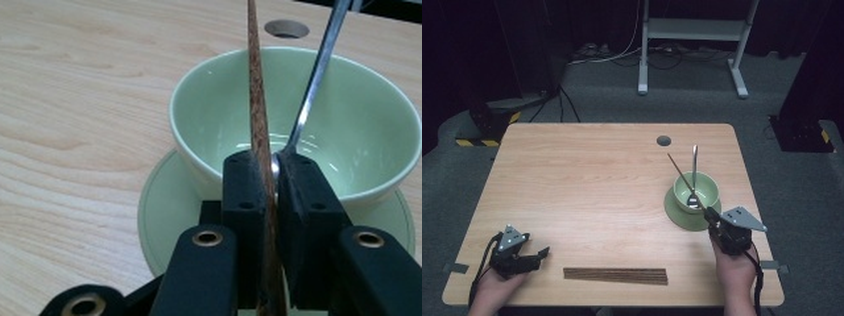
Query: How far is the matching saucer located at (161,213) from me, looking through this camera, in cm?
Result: 21.1 centimeters.
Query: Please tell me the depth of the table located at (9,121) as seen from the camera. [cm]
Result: 28.4 centimeters.
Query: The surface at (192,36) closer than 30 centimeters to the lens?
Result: No.
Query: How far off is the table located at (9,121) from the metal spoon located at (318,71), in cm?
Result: 22.7 centimeters.
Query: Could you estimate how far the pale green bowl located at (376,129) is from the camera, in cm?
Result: 19.7 centimeters.
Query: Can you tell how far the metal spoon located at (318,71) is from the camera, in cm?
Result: 21.0 centimeters.
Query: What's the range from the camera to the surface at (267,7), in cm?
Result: 44.5 centimeters.
